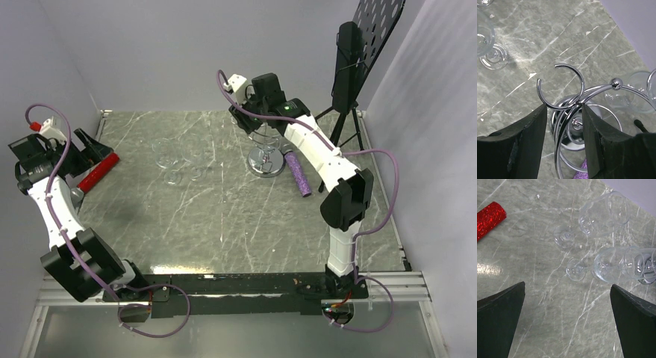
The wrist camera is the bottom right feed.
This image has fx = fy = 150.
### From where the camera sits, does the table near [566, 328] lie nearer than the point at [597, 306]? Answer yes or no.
Yes.

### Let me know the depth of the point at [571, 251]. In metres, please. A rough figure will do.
About 0.43 m.

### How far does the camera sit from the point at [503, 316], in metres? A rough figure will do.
About 0.11 m.

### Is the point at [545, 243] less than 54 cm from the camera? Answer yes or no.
Yes.

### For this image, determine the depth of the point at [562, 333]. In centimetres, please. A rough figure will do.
About 40 cm.

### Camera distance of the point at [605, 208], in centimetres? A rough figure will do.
About 52 cm.

